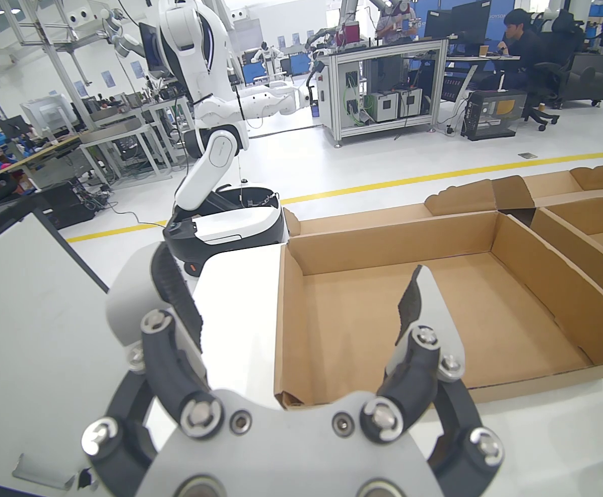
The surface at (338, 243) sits 0.37 m from the camera.
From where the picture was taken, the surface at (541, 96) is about 2.47 m away.
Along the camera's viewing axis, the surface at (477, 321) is 0.28 m out.
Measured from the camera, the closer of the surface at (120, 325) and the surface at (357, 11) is the surface at (120, 325).
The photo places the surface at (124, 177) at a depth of 3.31 m.
